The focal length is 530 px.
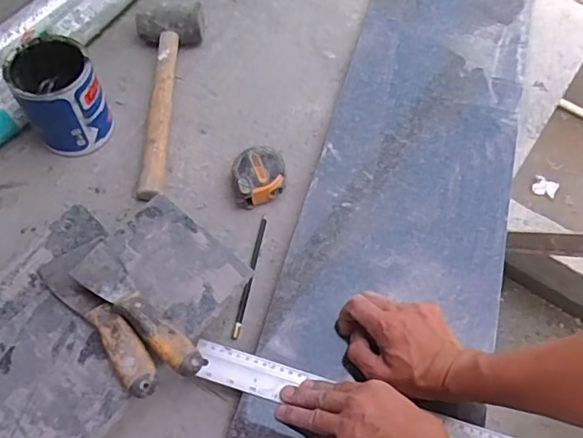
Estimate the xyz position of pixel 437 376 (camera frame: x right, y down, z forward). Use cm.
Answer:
(14.9, 16.0, 53.8)

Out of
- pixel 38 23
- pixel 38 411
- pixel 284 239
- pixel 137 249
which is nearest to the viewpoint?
pixel 38 411

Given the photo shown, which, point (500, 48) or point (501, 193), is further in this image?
point (500, 48)

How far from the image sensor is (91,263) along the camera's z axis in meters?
0.547

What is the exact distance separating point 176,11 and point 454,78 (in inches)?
17.01

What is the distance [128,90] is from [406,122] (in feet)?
1.360

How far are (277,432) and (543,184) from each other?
1.455m

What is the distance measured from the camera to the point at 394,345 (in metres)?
0.546

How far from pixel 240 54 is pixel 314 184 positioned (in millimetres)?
282

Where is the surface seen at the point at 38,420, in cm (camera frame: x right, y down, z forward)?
(-23.8, 18.9, 49.7)

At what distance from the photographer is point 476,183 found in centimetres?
71.5

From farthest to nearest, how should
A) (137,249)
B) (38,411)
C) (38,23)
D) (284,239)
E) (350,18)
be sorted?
(350,18)
(38,23)
(284,239)
(137,249)
(38,411)

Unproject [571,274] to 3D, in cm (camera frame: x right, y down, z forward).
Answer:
(71.0, 14.1, 134.0)

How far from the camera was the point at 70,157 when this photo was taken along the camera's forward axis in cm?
73.2

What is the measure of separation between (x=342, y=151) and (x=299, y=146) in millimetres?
67

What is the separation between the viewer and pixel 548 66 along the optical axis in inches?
34.20

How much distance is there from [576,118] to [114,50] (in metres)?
1.637

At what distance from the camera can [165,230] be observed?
1.947ft

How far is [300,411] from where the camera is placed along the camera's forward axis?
1.758ft

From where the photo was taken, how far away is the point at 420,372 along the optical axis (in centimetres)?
54.0

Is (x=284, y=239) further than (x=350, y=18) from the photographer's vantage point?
No

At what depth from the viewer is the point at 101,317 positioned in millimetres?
529

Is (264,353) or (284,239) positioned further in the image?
(284,239)
